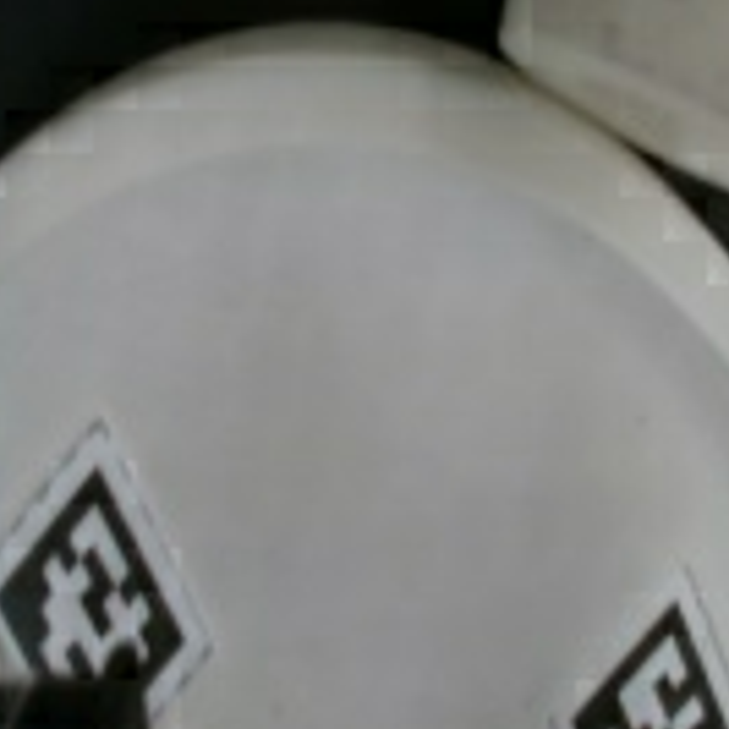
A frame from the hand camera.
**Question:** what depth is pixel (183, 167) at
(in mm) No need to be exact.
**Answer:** 119 mm

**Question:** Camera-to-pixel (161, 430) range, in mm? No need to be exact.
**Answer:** 131 mm

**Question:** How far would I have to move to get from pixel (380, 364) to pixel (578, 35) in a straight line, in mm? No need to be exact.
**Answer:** 53 mm

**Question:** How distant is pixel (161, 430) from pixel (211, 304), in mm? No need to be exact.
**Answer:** 13 mm

